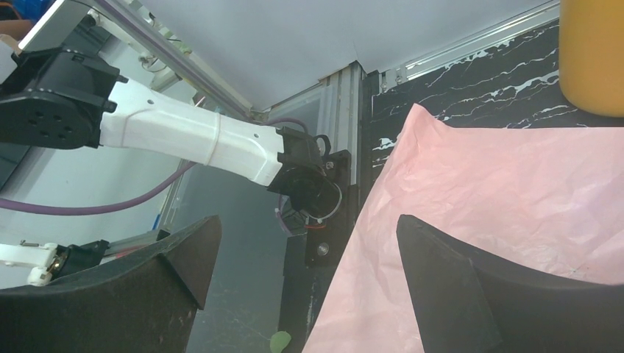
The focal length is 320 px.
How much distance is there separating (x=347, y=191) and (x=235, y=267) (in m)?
0.250

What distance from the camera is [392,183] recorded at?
416 mm

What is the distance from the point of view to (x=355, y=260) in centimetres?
40.6

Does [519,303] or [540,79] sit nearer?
[519,303]

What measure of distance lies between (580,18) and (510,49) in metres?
0.191

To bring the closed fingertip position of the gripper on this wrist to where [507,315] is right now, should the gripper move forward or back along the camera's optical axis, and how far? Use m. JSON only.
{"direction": "back", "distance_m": 0.084}

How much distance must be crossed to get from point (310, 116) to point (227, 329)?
0.430m

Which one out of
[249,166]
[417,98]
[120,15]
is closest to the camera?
[249,166]

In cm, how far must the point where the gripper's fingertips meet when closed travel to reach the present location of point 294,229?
39.2

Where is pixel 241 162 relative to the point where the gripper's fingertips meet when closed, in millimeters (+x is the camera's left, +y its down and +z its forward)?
(85, -40, 244)

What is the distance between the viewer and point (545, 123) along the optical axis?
378 mm

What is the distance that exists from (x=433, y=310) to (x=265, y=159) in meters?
0.311

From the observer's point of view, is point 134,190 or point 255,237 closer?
point 255,237

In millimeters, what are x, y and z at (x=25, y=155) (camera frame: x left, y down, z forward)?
(1625, -138, 1785)

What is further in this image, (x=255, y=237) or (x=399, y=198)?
(x=255, y=237)

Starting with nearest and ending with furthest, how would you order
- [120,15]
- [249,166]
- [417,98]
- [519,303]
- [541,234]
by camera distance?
[519,303]
[541,234]
[249,166]
[417,98]
[120,15]

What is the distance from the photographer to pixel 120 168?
7.123 ft

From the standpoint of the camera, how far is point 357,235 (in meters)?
0.414

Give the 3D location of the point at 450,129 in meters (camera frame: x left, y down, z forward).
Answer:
(-0.193, -0.070, 0.443)

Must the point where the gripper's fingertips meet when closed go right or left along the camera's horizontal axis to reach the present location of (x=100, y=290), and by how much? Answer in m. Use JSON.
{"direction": "left", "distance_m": 0.042}

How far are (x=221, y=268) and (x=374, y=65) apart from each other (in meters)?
0.502

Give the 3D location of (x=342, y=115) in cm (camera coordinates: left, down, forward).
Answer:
(-5.8, -12.4, 61.3)

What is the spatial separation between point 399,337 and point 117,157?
2.335 metres

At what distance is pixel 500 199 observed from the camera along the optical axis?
362 mm

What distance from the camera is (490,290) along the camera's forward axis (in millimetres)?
72

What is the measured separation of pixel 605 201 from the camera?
12.00 inches

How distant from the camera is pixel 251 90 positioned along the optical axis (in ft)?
2.460
